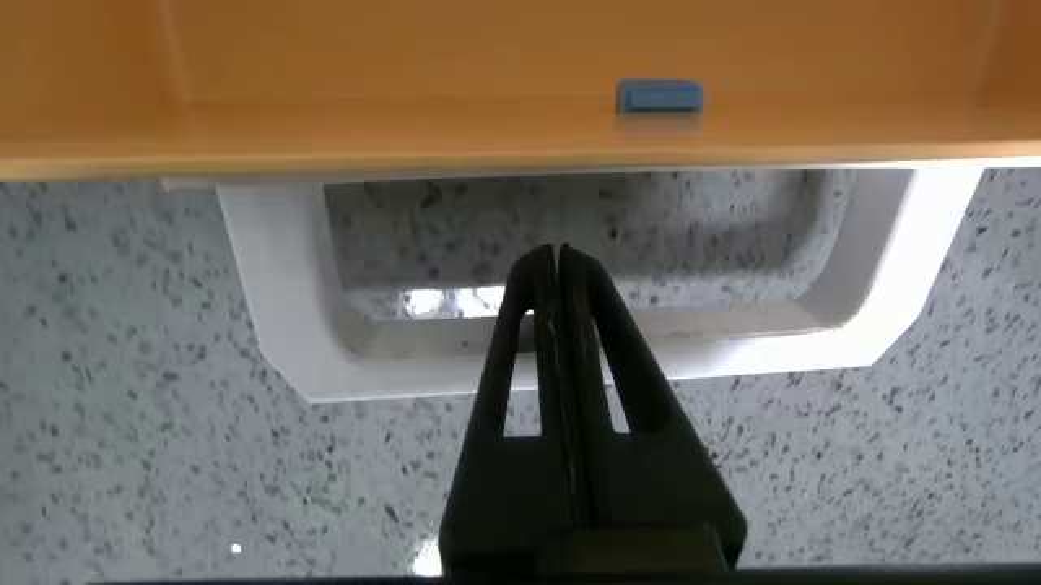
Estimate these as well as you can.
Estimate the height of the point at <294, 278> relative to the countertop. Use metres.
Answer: 0.025 meters
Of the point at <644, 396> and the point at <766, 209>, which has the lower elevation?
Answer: the point at <766, 209>
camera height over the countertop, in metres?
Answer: 0.132 meters
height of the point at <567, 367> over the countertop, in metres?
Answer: 0.058 meters
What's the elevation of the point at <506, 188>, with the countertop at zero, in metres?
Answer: 0.000 meters
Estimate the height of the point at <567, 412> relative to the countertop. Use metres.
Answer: 0.067 meters
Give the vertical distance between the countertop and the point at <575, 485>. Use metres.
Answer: 0.079 meters
